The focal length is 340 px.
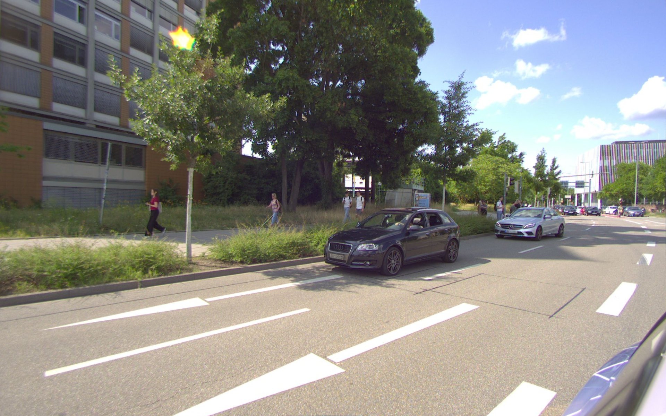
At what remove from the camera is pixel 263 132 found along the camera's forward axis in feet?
54.6

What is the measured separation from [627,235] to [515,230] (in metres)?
6.95

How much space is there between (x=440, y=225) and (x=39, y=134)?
20311 millimetres

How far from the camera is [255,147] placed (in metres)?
18.4

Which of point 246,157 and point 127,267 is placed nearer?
point 127,267

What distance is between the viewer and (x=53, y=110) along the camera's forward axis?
29.2 meters

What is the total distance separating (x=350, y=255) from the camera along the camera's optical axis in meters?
7.18

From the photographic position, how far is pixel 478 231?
16.6 meters

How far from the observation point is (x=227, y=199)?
87.5 feet

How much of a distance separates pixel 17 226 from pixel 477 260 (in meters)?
14.1

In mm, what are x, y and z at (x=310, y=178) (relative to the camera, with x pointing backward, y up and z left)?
(-30454, 2144, 1559)

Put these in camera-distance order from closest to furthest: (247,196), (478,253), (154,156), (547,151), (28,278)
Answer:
(28,278) → (478,253) → (154,156) → (247,196) → (547,151)

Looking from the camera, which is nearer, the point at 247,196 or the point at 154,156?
the point at 154,156

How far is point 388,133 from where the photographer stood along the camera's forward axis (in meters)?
20.8

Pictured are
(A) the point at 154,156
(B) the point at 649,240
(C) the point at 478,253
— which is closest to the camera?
(C) the point at 478,253

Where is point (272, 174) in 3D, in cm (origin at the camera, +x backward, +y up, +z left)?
(-3162, 258, 515)

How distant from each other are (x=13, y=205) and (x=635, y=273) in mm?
21463

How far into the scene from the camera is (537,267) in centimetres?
838

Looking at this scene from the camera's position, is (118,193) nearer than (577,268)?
No

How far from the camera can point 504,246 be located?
12611 millimetres

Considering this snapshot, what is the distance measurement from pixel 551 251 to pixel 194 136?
11.1 meters

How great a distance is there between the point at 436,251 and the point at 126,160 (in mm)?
23154

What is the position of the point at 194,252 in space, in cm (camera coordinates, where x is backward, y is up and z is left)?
(-917, -126, 358)
